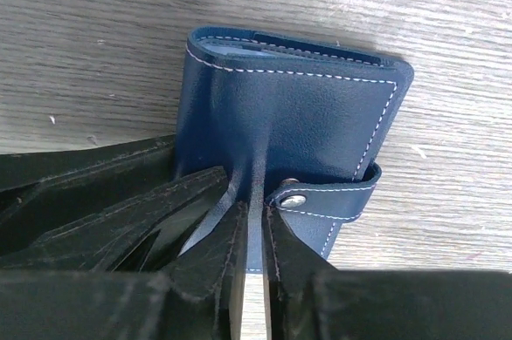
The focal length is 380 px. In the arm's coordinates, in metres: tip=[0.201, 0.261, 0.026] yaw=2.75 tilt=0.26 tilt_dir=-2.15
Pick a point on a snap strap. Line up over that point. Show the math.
Snap strap: pixel (325, 200)
Spot straight below the gripper: (252, 213)
Gap right in the image ≈ 0.027 m
Gap up in the image ≈ 0.009 m
Image right, in the arm's axes = (cos(yaw), sin(yaw)) = (cos(2.75), sin(2.75)) = (-0.924, 0.382)
Image up, in the arm's axes = (-sin(yaw), cos(yaw)) = (-0.382, -0.924)
Move = gap right · image right + gap up · image up = 0.027 · (-0.924, 0.382) + 0.009 · (-0.382, -0.924) = (-0.028, 0.002) m
New position = tip + move = (0.201, 0.261) + (-0.028, 0.002) = (0.173, 0.263) m
Distance to move = √((-0.028)² + 0.002²) = 0.028 m
Lined up before moving (within 0.02 m)? 0.028 ≥ 0.02, so no
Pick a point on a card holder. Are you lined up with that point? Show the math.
Card holder: pixel (299, 109)
Spot straight below the gripper: (252, 213)
Gap right in the image ≈ 0.014 m
Gap up in the image ≈ 0.047 m
Image right, in the arm's axes = (cos(yaw), sin(yaw)) = (cos(2.75), sin(2.75)) = (-0.924, 0.382)
Image up, in the arm's axes = (-sin(yaw), cos(yaw)) = (-0.382, -0.924)
Move = gap right · image right + gap up · image up = 0.014 · (-0.924, 0.382) + 0.047 · (-0.382, -0.924) = (-0.031, -0.038) m
New position = tip + move = (0.201, 0.261) + (-0.031, -0.038) = (0.170, 0.223) m
Distance to move = √((-0.031)² + (-0.038)²) = 0.049 m
Lined up (within 0.02 m)? 0.049 ≥ 0.02, so no
